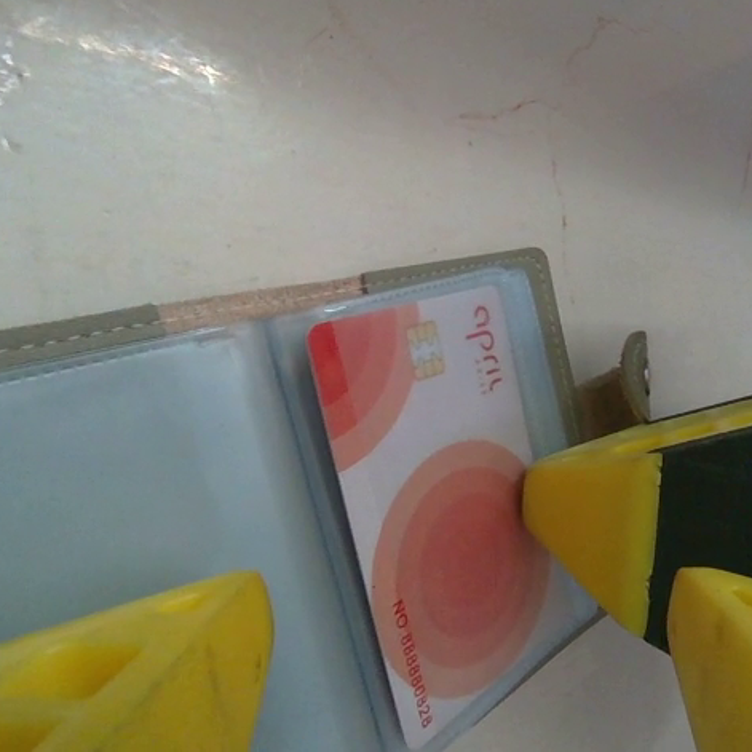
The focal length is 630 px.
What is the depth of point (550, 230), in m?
0.18
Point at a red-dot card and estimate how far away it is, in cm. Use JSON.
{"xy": [417, 380], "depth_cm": 13.0}
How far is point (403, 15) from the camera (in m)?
0.15
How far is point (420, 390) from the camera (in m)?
0.13
